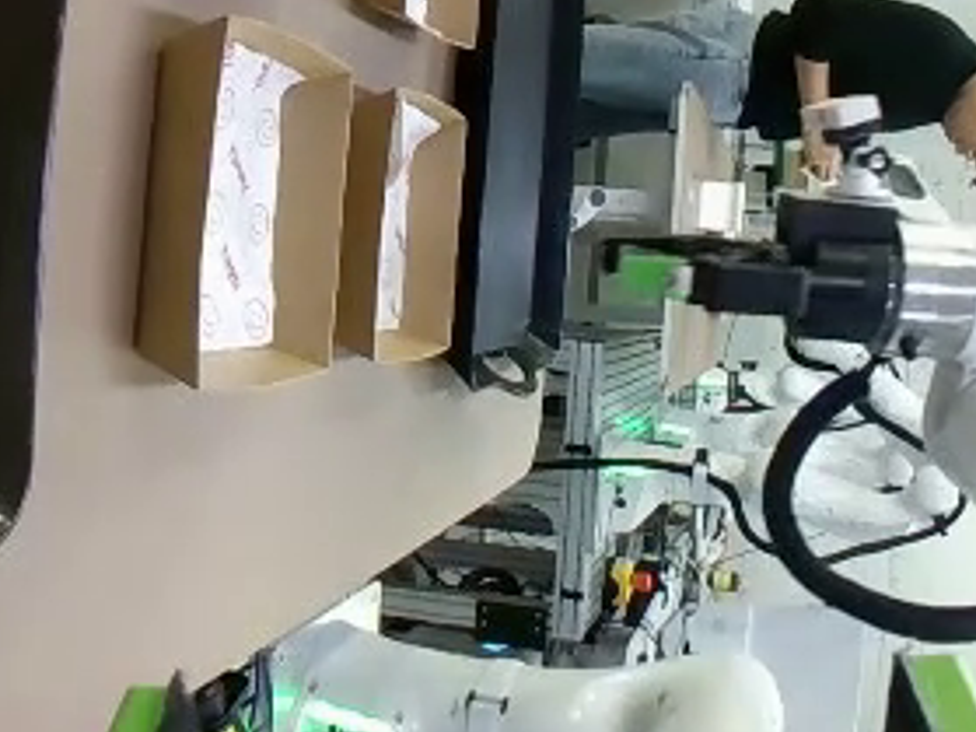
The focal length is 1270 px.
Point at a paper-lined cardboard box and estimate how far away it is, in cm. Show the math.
Pixel: (439, 159)
Opposite edges: (390, 362), (410, 93)
Size in the image = sqrt((410 - 390)^2 + (362 - 93)^2) = 270 px
Real size ≈ 15.5 cm
Distance from the camera = focal length * real size / size in the image = 1270 * 15.5 / 270 = 72.9 cm
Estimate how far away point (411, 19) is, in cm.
71.0
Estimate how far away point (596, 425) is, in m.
2.576
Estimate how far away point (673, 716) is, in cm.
96.4
